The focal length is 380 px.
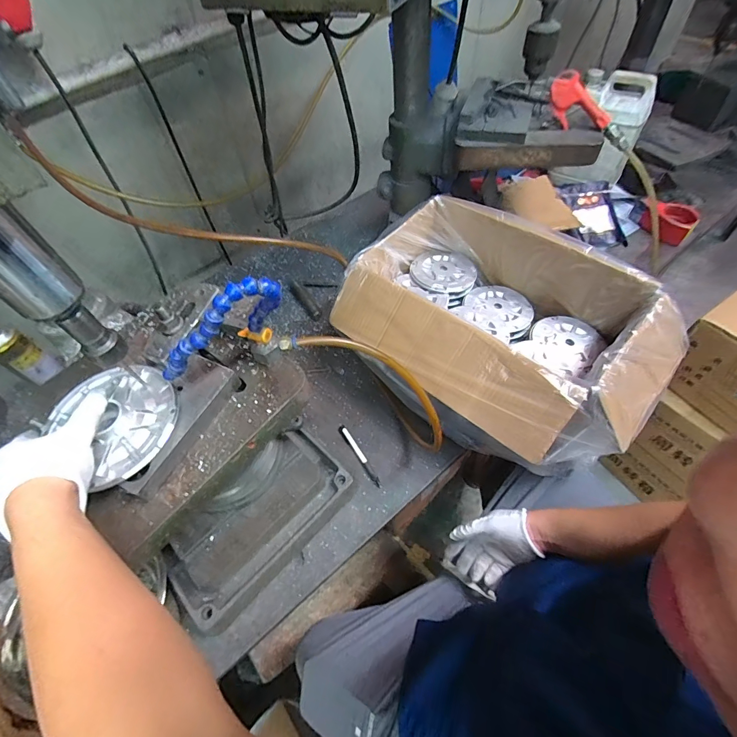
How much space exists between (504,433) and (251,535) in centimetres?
40.8

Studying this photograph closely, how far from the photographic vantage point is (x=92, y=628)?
24.1cm

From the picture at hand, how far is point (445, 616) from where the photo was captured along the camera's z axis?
0.552 m

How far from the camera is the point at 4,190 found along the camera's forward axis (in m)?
0.222

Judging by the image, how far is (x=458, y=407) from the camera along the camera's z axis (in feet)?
1.944

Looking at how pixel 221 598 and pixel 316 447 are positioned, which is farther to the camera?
pixel 316 447

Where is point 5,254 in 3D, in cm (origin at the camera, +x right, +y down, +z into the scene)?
(-24.7, -7.7, 26.1)

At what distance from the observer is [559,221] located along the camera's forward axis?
2.983 ft

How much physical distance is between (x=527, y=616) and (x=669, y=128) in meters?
1.486

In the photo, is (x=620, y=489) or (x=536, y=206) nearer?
(x=536, y=206)

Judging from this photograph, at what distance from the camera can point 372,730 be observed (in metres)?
0.472

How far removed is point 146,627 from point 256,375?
0.254 meters

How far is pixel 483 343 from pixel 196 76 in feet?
2.961

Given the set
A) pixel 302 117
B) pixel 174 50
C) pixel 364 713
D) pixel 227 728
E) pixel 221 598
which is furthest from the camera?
pixel 302 117

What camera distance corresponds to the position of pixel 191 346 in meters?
0.332

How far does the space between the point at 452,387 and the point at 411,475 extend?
192 millimetres

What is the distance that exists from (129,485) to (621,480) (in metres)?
1.343

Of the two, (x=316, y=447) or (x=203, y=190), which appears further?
(x=203, y=190)

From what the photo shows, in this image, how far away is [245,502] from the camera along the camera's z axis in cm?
60.5

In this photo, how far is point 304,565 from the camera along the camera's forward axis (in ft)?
2.010

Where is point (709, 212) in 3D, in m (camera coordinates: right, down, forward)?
(1.134, -0.519, 1.277)

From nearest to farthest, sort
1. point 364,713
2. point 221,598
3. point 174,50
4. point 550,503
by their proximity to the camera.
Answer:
point 364,713 → point 221,598 → point 550,503 → point 174,50

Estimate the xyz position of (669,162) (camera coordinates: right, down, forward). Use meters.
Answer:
(0.904, -0.618, 1.151)
